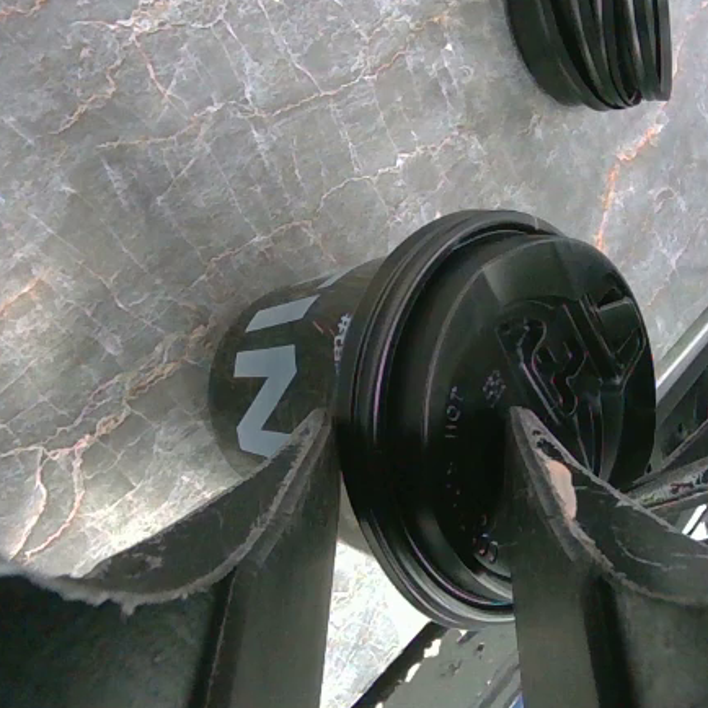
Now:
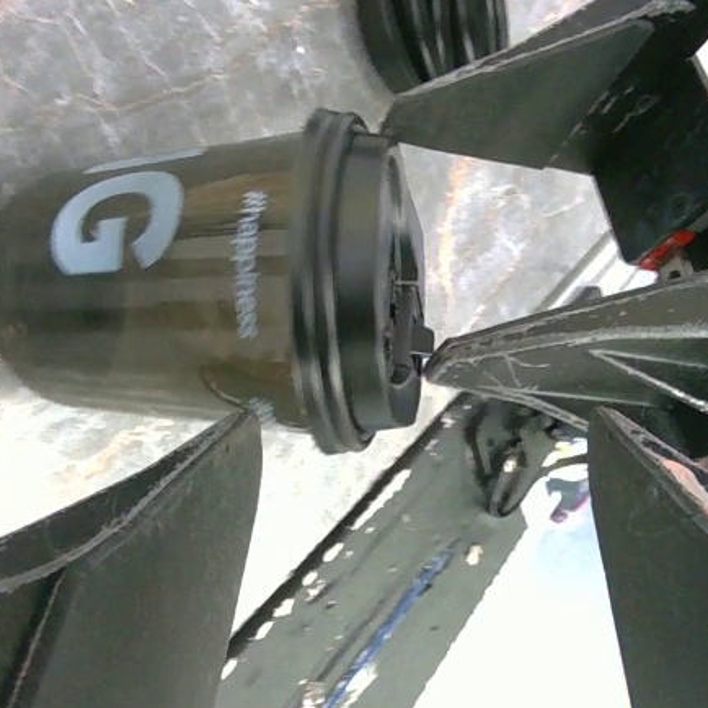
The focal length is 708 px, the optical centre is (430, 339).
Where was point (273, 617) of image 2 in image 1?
[421, 658]
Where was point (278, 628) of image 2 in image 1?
[425, 670]
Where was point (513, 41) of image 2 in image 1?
[667, 30]
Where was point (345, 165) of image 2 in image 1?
moved
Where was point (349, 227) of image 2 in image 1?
moved
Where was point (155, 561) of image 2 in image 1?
on the gripper
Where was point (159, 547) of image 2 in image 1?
on the gripper
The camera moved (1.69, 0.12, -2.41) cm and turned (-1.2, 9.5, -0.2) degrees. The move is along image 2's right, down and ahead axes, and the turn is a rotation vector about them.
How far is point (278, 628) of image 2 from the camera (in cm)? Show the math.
Match in image 1: (425, 670)
Lens distortion: small
Corrected for the turn = (425, 670) rotated by (1.2, -9.5, 0.2) degrees = (306, 657)
Disparity in y = 657 - 628 = 29 px
Pixels from centre = 657 - 339 = 318 px
Depth = (focal length × move down - pixels from centre × move ahead) / disparity = (708 × 0.12 - 318 × (-2.41)) / 29 = (84.96 - (-766.38)) / 29 = 851.34 / 29 = 29.4 cm
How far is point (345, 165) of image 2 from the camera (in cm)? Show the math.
Match in image 1: it moved, so can't triangulate
Estimated depth ≈ 15.2 cm
